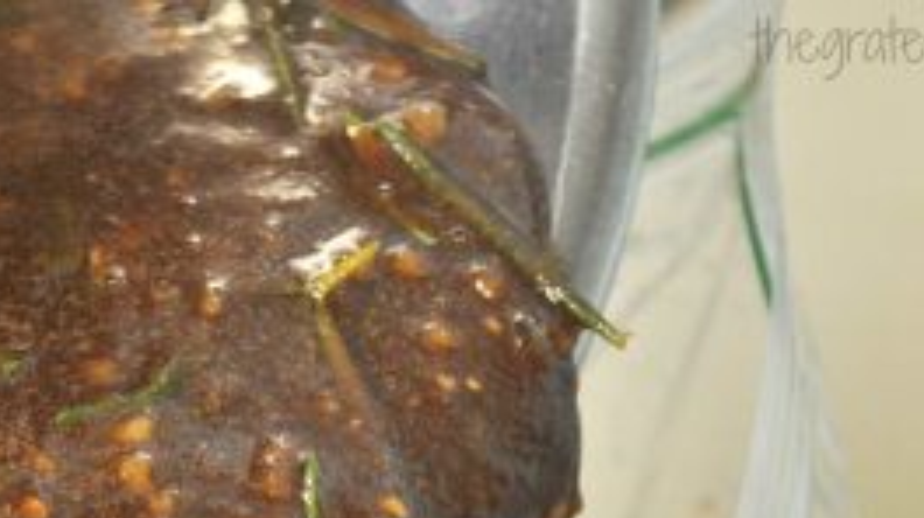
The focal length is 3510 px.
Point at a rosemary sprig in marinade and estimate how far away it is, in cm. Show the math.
Location: (488, 222)
Opposite edges: (348, 117), (624, 344)
Size in the image = √((624 − 348)² + (344 − 117)²) = 357 px
Real size ≈ 3.0 cm
Distance = focal length × real size ÷ size in the image = 3510 × 3.0 ÷ 357 = 29.5 cm
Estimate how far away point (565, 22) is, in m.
0.317
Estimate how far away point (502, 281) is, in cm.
29.3
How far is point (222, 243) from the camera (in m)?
0.290
